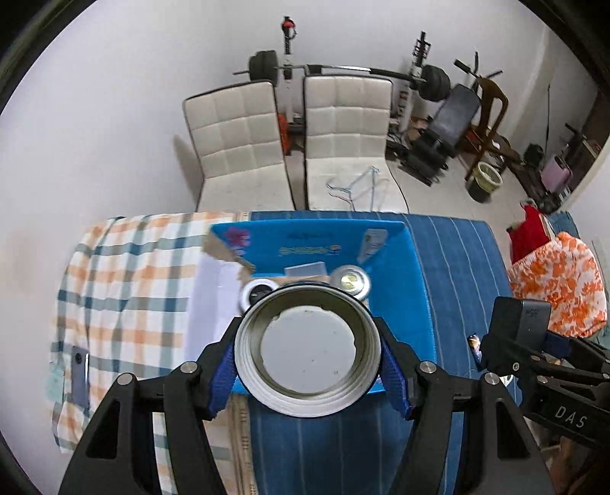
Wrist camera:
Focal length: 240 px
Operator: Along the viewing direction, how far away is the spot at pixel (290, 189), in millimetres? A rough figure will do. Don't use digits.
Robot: nine hundred sixty-one millimetres
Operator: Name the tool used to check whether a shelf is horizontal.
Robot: A spirit level
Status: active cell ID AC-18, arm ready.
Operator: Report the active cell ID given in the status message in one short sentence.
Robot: The active cell ID is AC-18.
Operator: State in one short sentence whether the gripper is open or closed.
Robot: The gripper is open, with its fingers apart around a round object.
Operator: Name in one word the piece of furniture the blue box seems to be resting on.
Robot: Table
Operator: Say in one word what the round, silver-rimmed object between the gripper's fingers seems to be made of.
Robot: Metal
